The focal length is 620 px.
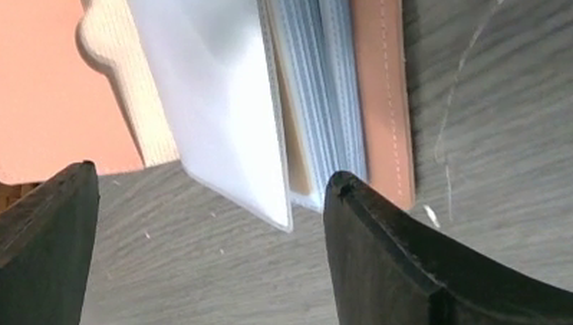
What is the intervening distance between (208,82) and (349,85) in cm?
3.7

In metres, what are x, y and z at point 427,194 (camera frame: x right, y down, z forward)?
(0.040, 0.009, 0.186)

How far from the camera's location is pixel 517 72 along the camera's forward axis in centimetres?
14.6

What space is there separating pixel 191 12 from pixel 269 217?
0.210ft

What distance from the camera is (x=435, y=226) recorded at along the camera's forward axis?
19.3 centimetres

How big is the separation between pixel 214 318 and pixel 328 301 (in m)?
0.09

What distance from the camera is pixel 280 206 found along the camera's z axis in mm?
176

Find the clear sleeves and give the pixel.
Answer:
(194, 25)

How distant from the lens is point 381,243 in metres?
0.10

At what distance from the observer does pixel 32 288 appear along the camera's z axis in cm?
9.6

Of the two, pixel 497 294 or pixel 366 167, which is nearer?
pixel 497 294

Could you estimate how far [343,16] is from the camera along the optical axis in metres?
0.15

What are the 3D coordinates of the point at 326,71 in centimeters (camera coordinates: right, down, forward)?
(1.0, -2.3, 15.5)

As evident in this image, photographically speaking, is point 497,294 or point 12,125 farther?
point 12,125

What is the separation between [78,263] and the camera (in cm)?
12.7

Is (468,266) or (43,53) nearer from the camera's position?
(468,266)

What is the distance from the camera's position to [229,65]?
156 mm

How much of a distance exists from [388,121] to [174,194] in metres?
0.12
